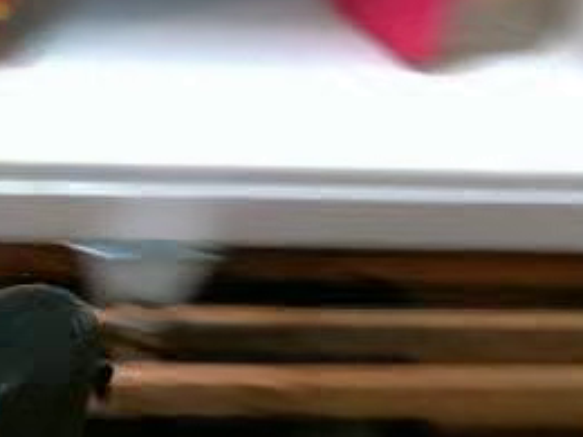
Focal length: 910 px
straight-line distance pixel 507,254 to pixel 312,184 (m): 0.07
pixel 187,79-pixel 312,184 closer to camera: pixel 312,184
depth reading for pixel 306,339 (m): 0.30
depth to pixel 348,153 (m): 0.33
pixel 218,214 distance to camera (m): 0.31
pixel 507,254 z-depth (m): 0.32
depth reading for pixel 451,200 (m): 0.31
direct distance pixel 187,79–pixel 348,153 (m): 0.08
